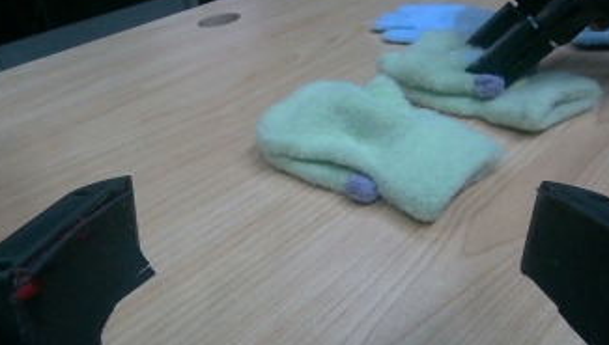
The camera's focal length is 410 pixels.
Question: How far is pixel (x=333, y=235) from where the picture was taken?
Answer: 17.4 centimetres

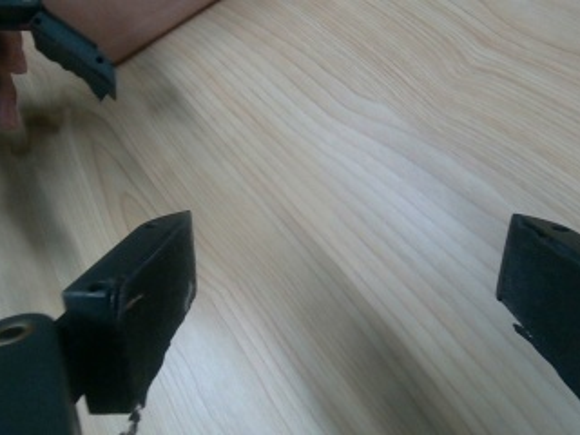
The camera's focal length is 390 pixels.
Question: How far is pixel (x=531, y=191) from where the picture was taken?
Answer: 15.3 centimetres

